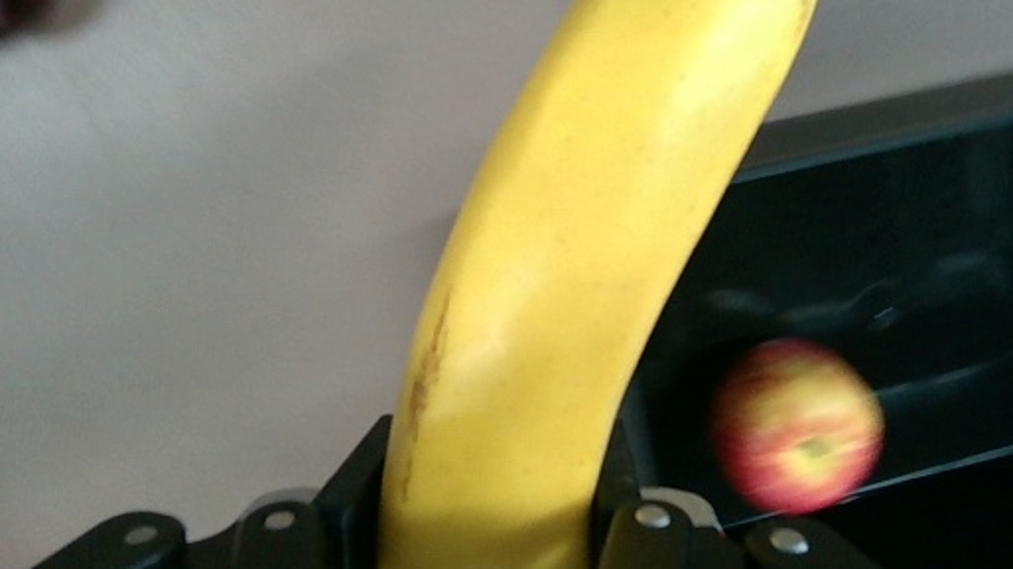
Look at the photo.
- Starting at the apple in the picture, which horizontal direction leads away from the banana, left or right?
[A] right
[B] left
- [A] right
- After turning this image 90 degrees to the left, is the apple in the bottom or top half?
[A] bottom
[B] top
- [B] top
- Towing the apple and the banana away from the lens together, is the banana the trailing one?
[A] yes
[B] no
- [A] yes
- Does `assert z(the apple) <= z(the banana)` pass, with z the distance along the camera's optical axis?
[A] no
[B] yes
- [A] no
